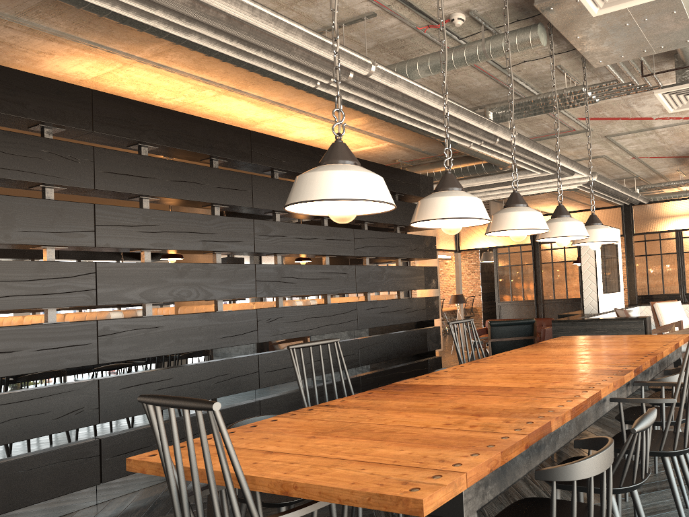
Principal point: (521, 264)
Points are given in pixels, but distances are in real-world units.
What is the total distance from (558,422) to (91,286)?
341 centimetres

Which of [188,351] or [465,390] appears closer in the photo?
[465,390]

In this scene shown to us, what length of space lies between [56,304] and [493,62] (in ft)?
11.3

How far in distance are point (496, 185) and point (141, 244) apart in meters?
4.73

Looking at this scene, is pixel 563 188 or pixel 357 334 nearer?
pixel 357 334

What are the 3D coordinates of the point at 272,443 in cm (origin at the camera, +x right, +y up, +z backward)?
(-82, -59, -185)

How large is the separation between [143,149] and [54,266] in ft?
3.57

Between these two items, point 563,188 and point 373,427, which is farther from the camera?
point 563,188

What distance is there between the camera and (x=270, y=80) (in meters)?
4.68

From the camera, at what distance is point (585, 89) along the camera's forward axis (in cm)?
473

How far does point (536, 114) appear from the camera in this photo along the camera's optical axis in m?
5.30

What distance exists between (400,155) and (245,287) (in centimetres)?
329

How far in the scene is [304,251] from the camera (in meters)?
5.28

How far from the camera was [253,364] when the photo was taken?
15.4 feet

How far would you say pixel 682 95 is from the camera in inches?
177

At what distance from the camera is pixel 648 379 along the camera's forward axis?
3.42 m

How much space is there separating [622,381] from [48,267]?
3540 mm

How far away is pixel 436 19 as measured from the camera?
3.77 meters

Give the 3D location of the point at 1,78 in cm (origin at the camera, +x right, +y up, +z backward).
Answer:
(-308, 110, -331)

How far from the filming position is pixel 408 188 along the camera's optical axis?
6.79 m

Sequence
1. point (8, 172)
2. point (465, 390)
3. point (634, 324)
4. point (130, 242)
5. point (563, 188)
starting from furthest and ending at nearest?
point (563, 188)
point (634, 324)
point (130, 242)
point (8, 172)
point (465, 390)

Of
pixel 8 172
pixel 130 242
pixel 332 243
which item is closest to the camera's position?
pixel 8 172

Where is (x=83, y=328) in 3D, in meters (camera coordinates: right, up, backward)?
(-2.82, -0.42, -3.60)
